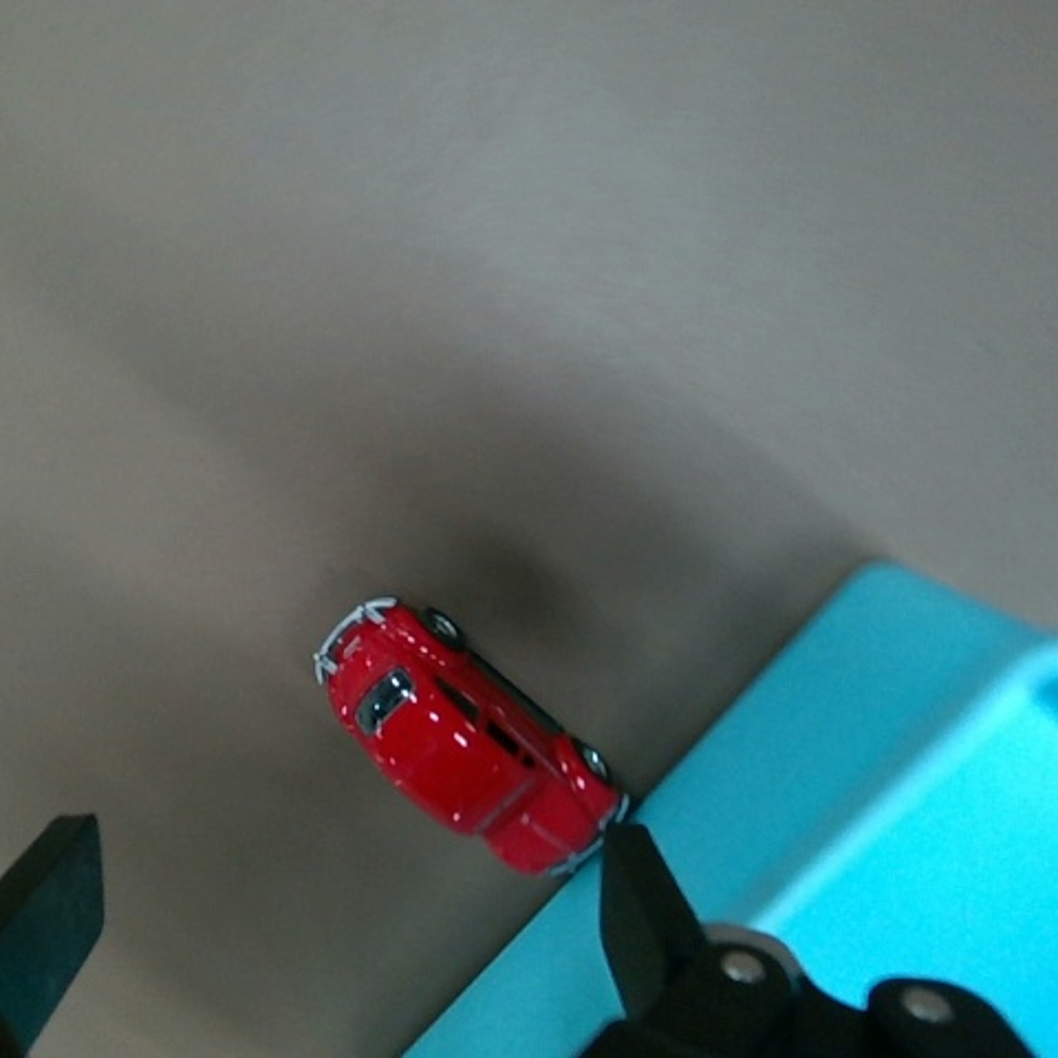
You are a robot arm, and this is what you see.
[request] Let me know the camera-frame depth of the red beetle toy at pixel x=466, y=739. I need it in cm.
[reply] 25.9
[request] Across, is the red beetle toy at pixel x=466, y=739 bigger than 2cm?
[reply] yes
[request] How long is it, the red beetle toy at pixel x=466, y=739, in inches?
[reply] 4.3
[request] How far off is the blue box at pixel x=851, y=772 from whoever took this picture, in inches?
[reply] 7.9
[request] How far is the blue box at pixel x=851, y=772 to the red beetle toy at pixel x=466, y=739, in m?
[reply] 0.106
